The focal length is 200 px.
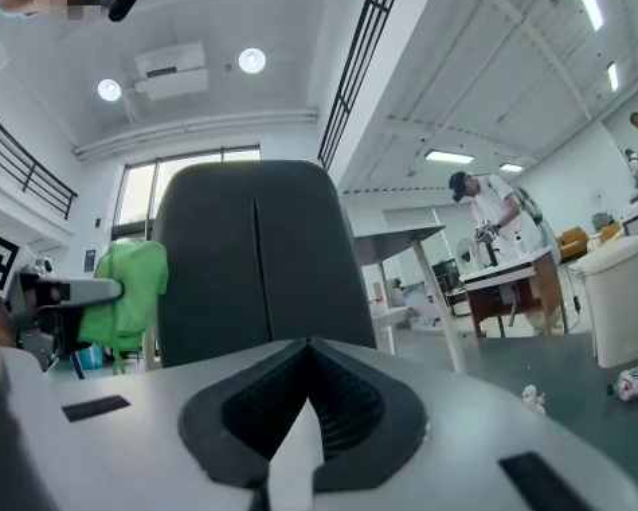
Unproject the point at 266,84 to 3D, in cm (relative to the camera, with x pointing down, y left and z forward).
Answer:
(-381.1, 113.7, 357.7)

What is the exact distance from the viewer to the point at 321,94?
3.860 meters

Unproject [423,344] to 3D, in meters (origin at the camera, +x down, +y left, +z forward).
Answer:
(0.808, -0.939, 1.669)

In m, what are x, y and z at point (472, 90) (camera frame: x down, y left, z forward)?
(-2.222, -2.170, 1.943)

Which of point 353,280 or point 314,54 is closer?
point 353,280

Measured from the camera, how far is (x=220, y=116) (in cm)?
361.8

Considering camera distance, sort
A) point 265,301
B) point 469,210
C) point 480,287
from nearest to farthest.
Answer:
point 265,301 < point 480,287 < point 469,210

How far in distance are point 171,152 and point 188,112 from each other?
3.488 feet

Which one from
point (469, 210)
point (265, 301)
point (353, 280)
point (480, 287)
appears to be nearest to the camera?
point (265, 301)

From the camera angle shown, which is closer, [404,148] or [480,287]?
[480,287]

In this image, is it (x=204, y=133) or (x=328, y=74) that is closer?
(x=328, y=74)

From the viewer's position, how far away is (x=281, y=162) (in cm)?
35.7

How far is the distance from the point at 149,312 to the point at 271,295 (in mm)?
180

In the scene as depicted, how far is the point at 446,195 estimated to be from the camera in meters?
4.991

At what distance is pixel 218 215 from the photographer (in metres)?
0.306

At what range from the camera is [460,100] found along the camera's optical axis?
2.116m

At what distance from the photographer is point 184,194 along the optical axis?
0.292 meters

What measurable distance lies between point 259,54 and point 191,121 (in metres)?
2.063

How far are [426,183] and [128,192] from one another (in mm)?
7216

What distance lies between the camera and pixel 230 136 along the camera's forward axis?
160.86 inches

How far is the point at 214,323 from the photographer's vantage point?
283mm

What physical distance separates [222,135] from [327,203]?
5.065 m

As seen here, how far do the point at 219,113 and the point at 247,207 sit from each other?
510.3cm
